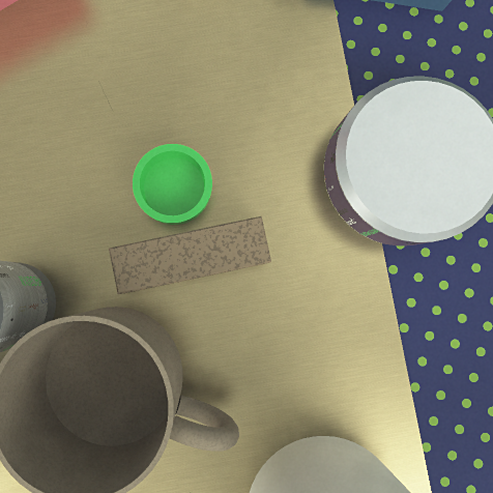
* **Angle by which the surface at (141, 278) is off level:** 0°
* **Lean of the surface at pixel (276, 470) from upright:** 0°
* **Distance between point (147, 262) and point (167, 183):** 49 millimeters
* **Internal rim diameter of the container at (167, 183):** 35 millimeters
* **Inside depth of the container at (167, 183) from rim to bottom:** 13 millimeters
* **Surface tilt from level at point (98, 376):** 0°
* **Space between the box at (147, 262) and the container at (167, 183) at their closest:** 6 millimeters
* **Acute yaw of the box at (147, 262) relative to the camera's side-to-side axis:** 12°
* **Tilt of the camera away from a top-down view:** 6°
